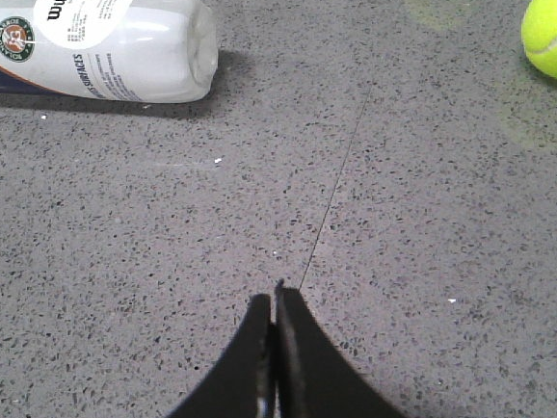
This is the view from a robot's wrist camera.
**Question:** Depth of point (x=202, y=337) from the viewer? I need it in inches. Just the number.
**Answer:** 8.9

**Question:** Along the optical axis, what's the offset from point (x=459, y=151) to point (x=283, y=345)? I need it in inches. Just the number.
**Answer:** -7.2

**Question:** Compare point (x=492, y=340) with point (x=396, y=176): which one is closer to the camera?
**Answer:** point (x=492, y=340)

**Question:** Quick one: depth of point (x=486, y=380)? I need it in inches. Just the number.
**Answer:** 7.8

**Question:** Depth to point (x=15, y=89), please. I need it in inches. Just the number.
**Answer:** 12.9

